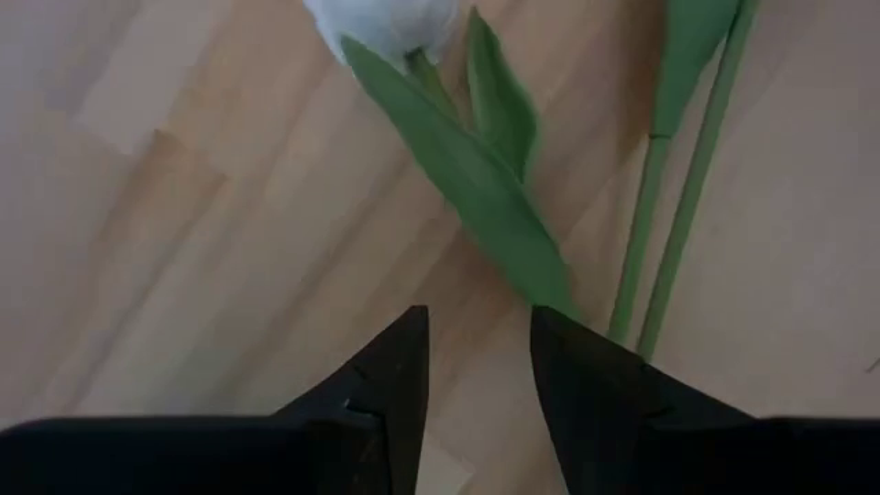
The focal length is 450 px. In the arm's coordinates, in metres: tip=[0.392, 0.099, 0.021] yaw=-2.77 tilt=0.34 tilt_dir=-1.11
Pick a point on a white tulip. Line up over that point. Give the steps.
White tulip: pixel (399, 26)
Where the gripper would land: (480, 315)
Offset right in the picture ~ -0.022 m
Offset up in the picture ~ 0.081 m
Picture right, in the arm's axes = (cos(yaw), sin(yaw)) = (cos(-2.77), sin(-2.77)) = (-0.932, -0.363)
Picture up, in the arm's axes = (-sin(yaw), cos(yaw)) = (0.363, -0.932)
Move = offset right * picture right + offset up * picture up = -0.022 * (-0.932, -0.363) + 0.081 * (0.363, -0.932) = (0.050, -0.068) m
New position = tip + move = (0.392, 0.099) + (0.050, -0.068) = (0.442, 0.031) m
Distance to move = sqrt(0.050**2 + (-0.068)**2) = 0.084 m
Lined up already (within 0.02 m)? 0.084 >= 0.02, so no
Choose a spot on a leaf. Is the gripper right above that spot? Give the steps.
Leaf: pixel (505, 116)
Where the gripper would land: (480, 315)
Offset right in the picture ~ 0.007 m
Offset up in the picture ~ 0.056 m
Picture right, in the arm's axes = (cos(yaw), sin(yaw)) = (cos(-2.77), sin(-2.77)) = (-0.932, -0.363)
Picture up, in the arm's axes = (-sin(yaw), cos(yaw)) = (0.363, -0.932)
Move = offset right * picture right + offset up * picture up = 0.007 * (-0.932, -0.363) + 0.056 * (0.363, -0.932) = (0.014, -0.055) m
New position = tip + move = (0.392, 0.099) + (0.014, -0.055) = (0.406, 0.044) m
Distance to move = sqrt(0.014**2 + (-0.055)**2) = 0.057 m
Lined up (within 0.02 m)? 0.057 >= 0.02, so no
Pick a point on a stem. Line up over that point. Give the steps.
Stem: pixel (734, 47)
Where the gripper would land: (480, 315)
Offset right in the picture ~ 0.068 m
Offset up in the picture ~ 0.073 m
Picture right, in the arm's axes = (cos(yaw), sin(yaw)) = (cos(-2.77), sin(-2.77)) = (-0.932, -0.363)
Picture up, in the arm's axes = (-sin(yaw), cos(yaw)) = (0.363, -0.932)
Move = offset right * picture right + offset up * picture up = 0.068 * (-0.932, -0.363) + 0.073 * (0.363, -0.932) = (-0.037, -0.093) m
New position = tip + move = (0.392, 0.099) + (-0.037, -0.093) = (0.355, 0.006) m
Distance to move = sqrt((-0.037)**2 + (-0.093)**2) = 0.100 m
Lined up already (within 0.02 m)? 0.100 >= 0.02, so no
